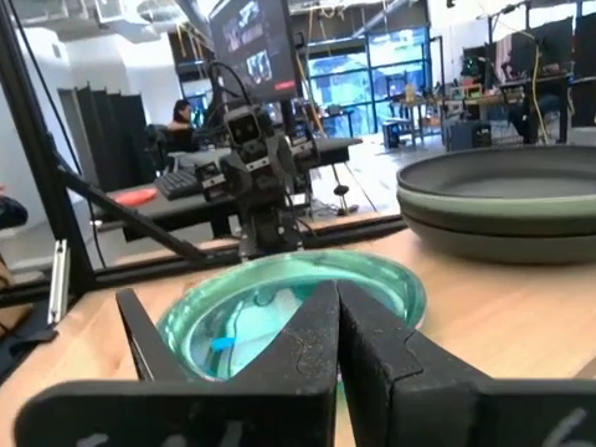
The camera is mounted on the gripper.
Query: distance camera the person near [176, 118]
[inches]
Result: Roughly 198.9 inches from the viewpoint.
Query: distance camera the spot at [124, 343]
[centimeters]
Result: Looks like 55.7 centimeters.
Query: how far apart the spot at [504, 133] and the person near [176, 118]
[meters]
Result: About 4.089 meters apart.
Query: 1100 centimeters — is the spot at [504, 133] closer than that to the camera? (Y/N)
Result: Y.
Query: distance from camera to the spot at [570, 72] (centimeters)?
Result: The spot at [570, 72] sits about 433.3 centimeters away.
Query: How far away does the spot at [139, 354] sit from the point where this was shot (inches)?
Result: Estimated at 7.7 inches.
